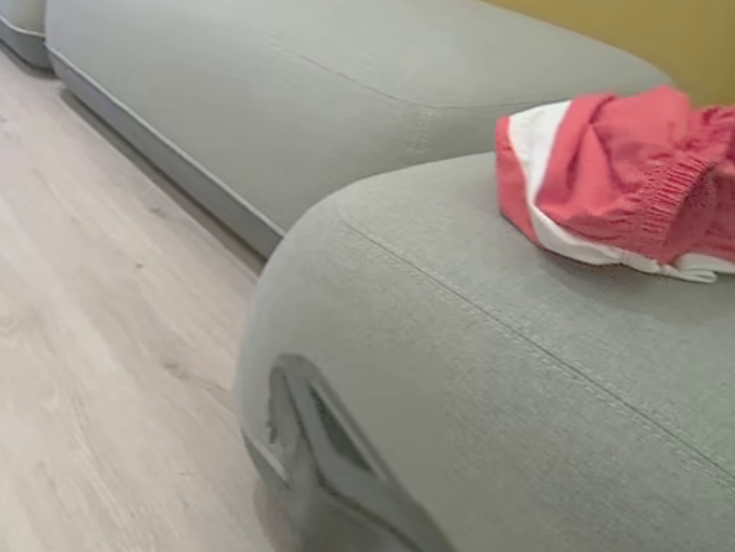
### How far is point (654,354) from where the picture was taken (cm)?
around 48cm

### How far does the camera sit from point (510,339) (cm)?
around 49cm

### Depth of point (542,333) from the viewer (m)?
around 0.49m

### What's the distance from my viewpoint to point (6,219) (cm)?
around 110cm

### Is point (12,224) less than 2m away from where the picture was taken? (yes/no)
yes

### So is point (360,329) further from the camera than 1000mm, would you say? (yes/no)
no

